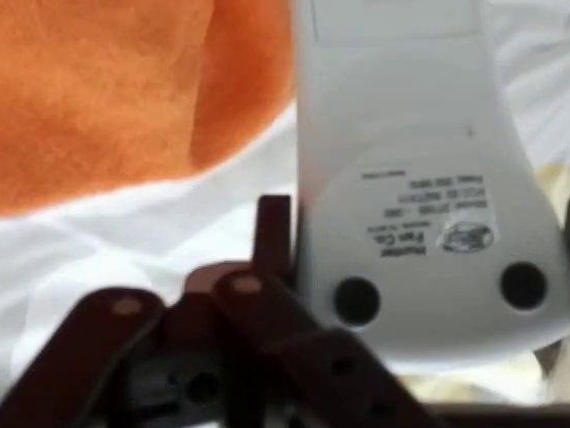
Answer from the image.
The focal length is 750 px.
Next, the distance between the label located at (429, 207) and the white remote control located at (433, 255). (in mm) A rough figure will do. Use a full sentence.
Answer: Between the label located at (429, 207) and the white remote control located at (433, 255), the distance is 10 mm.
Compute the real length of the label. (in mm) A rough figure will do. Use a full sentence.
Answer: The true length of the label, not its pixel size, is 24 mm.
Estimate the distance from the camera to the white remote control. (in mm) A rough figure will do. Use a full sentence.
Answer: The camera is separated from the white remote control by 144 mm.
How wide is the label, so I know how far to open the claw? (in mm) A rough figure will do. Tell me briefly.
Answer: The label has a width of 16 mm.
